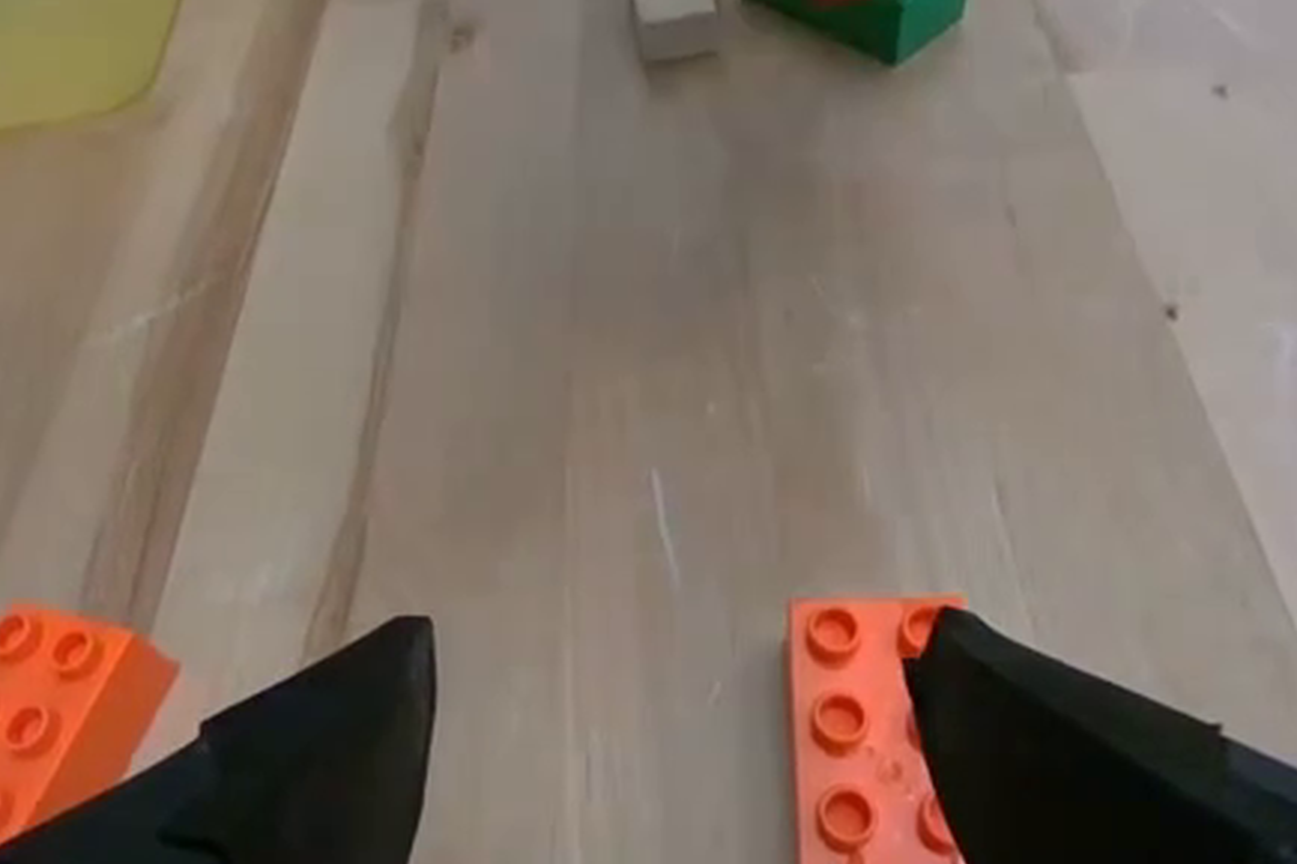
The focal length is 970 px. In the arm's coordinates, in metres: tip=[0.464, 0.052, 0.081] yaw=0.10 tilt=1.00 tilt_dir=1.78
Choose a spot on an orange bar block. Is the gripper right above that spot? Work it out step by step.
Orange bar block: at (886, 793)
Going straight down, the gripper lands at: (728, 849)
Error right in the image ≈ 0.027 m
Error up in the image ≈ 0.002 m
Image right, in the arm's axes = (cos(yaw), sin(yaw)) = (cos(0.10), sin(0.10)) = (0.995, 0.100)
Image up, in the arm's axes = (-sin(yaw), cos(yaw)) = (-0.100, 0.995)
Move = error right · image right + error up · image up = 0.027 · (0.995, 0.100) + 0.002 · (-0.100, 0.995) = (0.027, 0.005) m
Target = tip + move = (0.464, 0.052) + (0.027, 0.005) = (0.491, 0.057) m
Distance to move = √(0.027² + 0.005²) = 0.027 m
Lined up (within 0.02 m)? 0.027 ≥ 0.02, so no
